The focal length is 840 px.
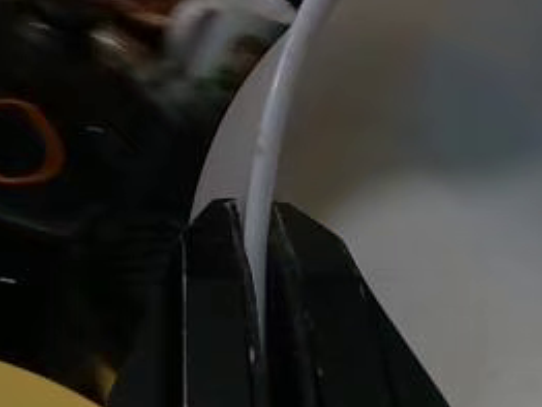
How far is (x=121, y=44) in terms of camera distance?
51.5 cm

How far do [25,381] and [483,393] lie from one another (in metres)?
0.143

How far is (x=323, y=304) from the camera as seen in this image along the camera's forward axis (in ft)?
0.275

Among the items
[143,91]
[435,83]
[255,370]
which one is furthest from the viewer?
[143,91]

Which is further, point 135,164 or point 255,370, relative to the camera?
point 135,164

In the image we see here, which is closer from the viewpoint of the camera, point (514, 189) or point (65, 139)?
point (514, 189)

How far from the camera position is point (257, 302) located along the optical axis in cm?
9.2

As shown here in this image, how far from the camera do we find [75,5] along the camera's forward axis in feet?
1.432

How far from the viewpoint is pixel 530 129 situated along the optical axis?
0.565 feet

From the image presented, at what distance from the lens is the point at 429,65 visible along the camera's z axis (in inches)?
6.18

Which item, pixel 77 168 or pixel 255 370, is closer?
pixel 255 370

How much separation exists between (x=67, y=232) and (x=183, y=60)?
227 millimetres

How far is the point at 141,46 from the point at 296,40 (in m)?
0.458

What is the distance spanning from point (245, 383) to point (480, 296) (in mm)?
111

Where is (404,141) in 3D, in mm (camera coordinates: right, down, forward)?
(25, -12, 165)

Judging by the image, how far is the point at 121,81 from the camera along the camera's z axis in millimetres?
476

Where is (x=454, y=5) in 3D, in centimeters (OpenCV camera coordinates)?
(3.2, -3.5, 14.7)

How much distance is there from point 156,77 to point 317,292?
1.501 ft

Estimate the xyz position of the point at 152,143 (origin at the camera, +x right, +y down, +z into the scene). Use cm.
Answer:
(-6.5, -3.4, 45.7)

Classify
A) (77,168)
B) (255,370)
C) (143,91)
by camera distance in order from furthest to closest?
(143,91), (77,168), (255,370)

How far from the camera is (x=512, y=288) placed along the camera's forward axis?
17.9cm

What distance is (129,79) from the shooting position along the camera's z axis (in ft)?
1.608

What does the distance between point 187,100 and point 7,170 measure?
0.196 m
